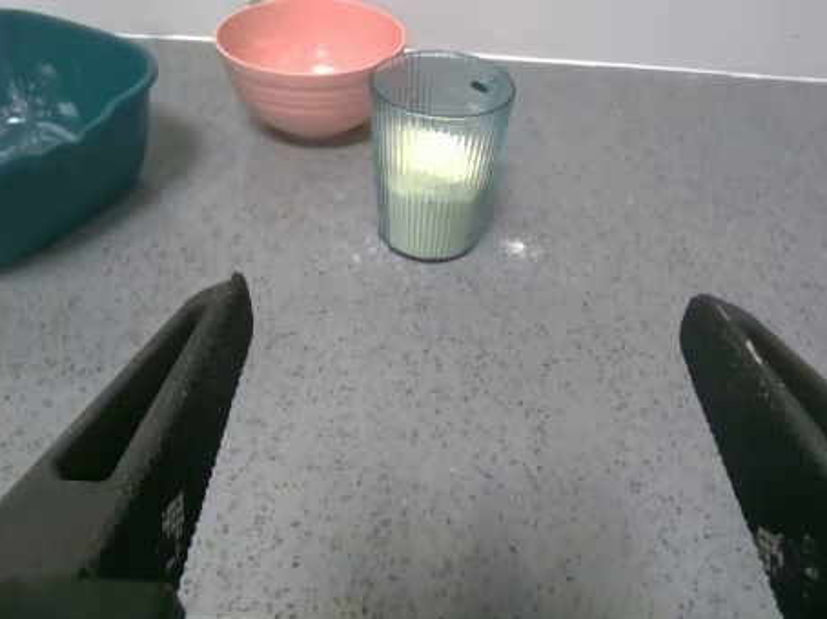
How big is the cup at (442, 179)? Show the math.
Physical span ≈ 12.9 cm
Edges: (442, 51), (442, 259)
Span in pixels = 259 - 51 = 208 px
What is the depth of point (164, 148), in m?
0.473
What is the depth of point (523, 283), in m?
0.386
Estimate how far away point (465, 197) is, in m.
0.358
